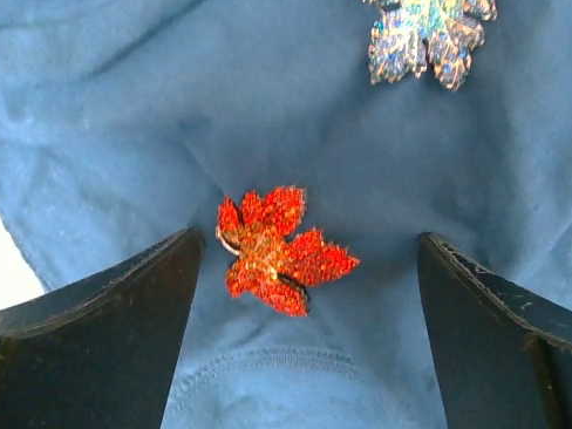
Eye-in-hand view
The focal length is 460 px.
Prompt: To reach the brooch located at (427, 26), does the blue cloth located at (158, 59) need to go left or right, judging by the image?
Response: Right.

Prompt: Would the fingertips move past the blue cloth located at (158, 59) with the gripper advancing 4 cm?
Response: Yes.

